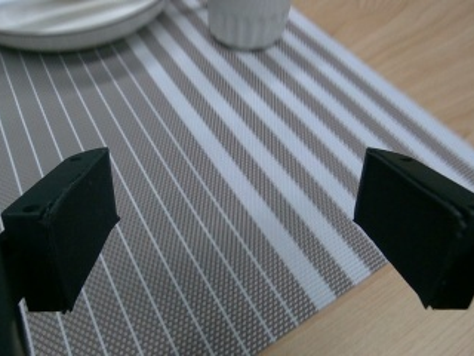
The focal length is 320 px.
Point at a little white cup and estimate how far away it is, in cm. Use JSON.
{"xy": [245, 21], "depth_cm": 22.7}
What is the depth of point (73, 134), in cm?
20.0
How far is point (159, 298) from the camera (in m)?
0.15
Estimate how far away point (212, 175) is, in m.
0.19
